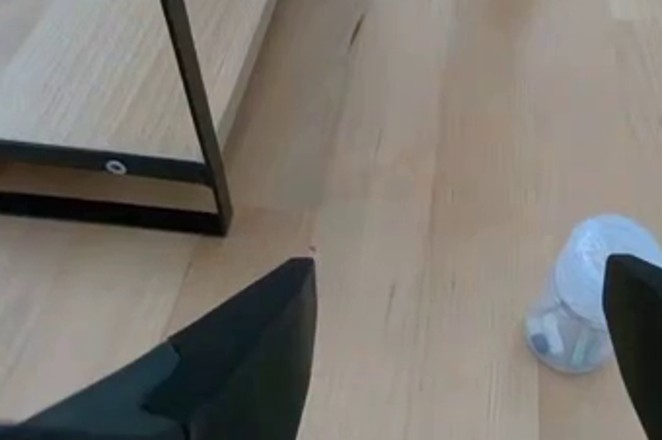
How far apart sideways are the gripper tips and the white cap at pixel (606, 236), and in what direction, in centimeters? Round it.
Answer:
5 centimeters right
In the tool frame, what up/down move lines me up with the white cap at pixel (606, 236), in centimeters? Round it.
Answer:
3 centimeters down
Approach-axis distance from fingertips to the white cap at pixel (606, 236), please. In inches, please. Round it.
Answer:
around 3 inches
